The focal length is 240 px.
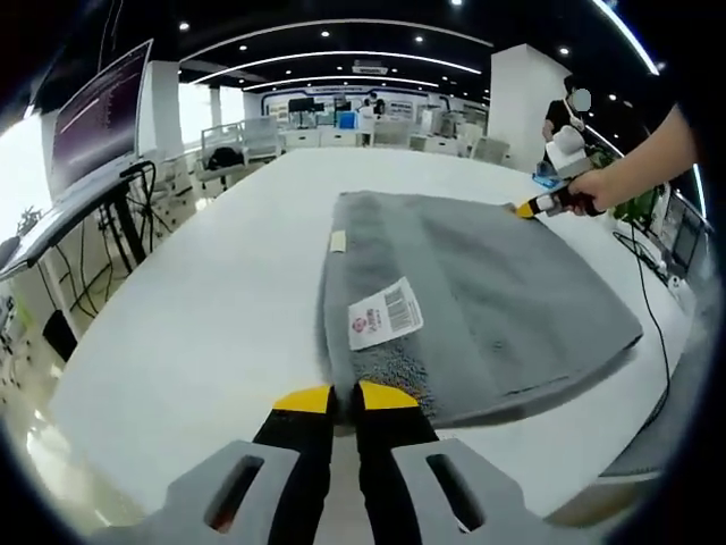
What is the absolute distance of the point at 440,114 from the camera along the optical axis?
2823 mm

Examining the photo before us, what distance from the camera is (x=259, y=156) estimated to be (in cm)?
236.0

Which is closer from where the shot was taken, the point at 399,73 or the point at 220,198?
the point at 220,198

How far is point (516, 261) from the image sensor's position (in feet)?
0.72

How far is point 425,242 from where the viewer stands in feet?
0.79

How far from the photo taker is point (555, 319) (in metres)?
0.15

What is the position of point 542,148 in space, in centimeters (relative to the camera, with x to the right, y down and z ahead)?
(235.1, -161.9, 200.1)

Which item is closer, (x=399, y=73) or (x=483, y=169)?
(x=483, y=169)

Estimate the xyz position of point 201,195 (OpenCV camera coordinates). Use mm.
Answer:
(-2270, -1192, 2866)

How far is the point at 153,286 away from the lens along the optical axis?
7.50 inches

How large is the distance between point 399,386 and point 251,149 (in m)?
2.95

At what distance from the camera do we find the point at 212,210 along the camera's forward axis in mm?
354

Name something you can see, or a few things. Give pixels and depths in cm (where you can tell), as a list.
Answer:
- grey towel (477, 295): 17.7 cm
- large monitor (96, 114)
- white barcode label (382, 315): 16.0 cm
- white table (216, 307): 17.4 cm

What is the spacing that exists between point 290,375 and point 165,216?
3413 mm

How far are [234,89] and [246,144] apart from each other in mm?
4379

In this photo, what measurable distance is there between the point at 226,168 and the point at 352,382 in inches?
99.04

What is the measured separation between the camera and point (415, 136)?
243.4cm
